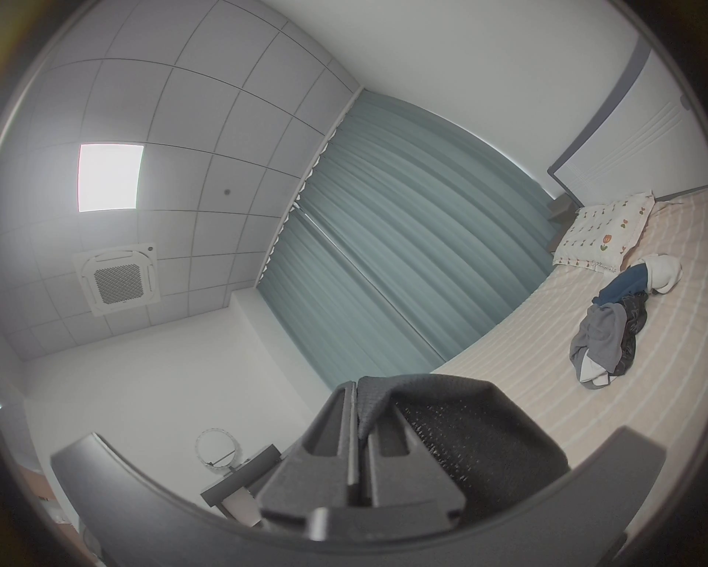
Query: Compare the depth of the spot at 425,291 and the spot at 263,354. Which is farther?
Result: The spot at 263,354.
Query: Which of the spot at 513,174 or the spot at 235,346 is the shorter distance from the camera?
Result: The spot at 513,174.
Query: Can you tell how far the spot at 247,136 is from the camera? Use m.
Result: 1.36 m.
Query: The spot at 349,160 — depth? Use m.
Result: 1.89 m.
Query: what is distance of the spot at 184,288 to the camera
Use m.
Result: 2.03 m.
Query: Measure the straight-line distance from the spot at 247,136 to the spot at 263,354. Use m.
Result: 2.71 m.
